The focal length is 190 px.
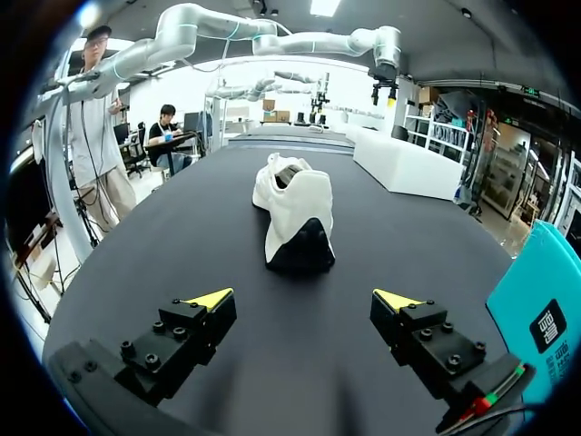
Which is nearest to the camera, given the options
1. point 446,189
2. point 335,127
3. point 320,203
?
point 320,203

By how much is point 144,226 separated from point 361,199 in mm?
482

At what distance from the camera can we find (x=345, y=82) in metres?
3.561

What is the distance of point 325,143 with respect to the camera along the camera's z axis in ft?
4.150

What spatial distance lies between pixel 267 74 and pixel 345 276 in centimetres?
157.5

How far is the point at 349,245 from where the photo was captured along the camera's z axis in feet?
0.952

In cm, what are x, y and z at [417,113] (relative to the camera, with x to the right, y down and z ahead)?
(293.7, -285.1, 372.1)

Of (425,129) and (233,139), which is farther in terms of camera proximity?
(425,129)

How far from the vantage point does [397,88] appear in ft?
1.726

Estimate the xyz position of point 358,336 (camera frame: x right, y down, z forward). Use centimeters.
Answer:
(5.4, 11.4, 16.2)

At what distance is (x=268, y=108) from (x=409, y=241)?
14.567ft

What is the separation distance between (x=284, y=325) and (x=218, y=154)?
79.8 cm

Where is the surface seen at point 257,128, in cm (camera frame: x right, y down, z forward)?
(-54.8, -111.1, 198.9)

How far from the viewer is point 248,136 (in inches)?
52.18

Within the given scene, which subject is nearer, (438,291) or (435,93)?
(438,291)

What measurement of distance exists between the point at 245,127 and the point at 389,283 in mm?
4662

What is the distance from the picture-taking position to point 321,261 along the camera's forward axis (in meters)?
0.226

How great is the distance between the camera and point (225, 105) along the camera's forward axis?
1.697m

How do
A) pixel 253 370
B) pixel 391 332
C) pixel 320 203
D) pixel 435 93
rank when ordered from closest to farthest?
1. pixel 391 332
2. pixel 253 370
3. pixel 320 203
4. pixel 435 93

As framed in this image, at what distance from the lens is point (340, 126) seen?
7.443 feet

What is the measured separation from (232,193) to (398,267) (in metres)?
0.367

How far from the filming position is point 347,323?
176 millimetres

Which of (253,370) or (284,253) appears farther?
(284,253)
